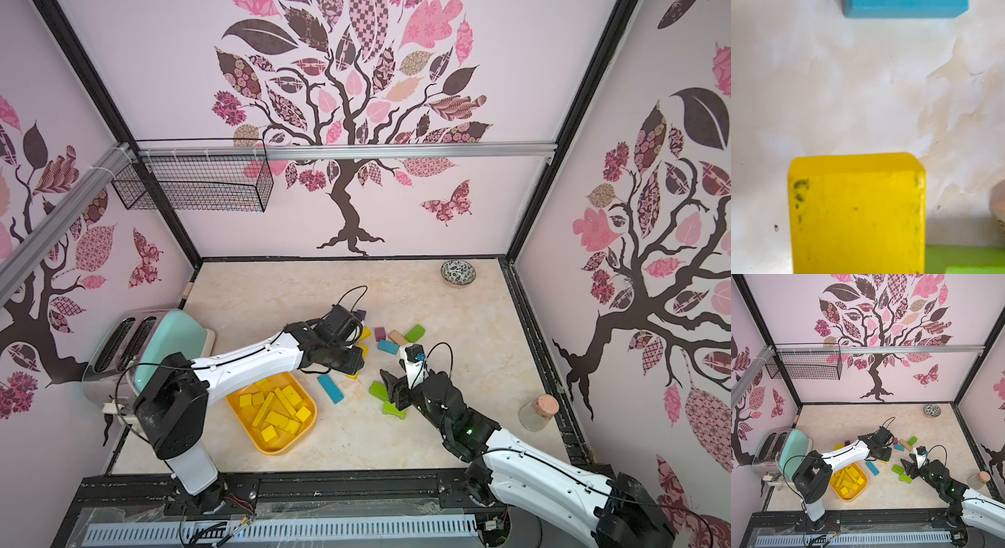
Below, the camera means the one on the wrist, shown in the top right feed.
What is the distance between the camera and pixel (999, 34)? Approximately 0.201 m.
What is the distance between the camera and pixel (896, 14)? Approximately 0.175 m.
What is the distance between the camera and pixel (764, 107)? Approximately 0.166 m.
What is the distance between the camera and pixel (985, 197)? Approximately 0.199 m.
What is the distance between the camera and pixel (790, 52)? Approximately 0.169 m.
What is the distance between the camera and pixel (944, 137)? Approximately 0.192 m.
